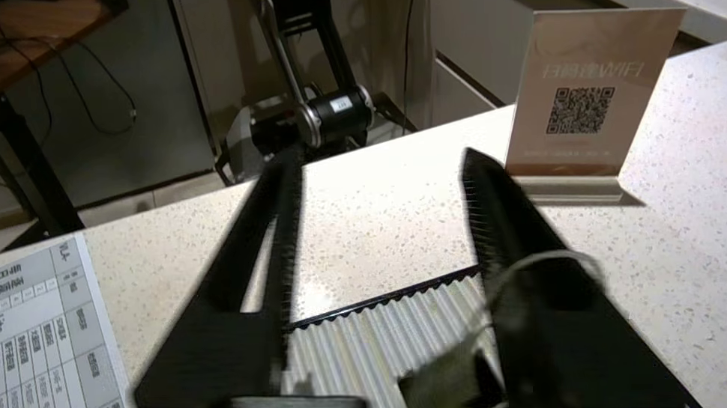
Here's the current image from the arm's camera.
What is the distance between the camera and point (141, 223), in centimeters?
42.5 cm or so.
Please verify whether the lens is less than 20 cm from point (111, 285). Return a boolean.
false
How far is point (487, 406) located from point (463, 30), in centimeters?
Best guess: 123.5 cm.
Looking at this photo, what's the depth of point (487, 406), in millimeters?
Maybe 151 mm.
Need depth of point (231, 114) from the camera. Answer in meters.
I'd estimate 1.749 m.
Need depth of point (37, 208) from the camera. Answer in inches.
About 49.3 in from the camera.
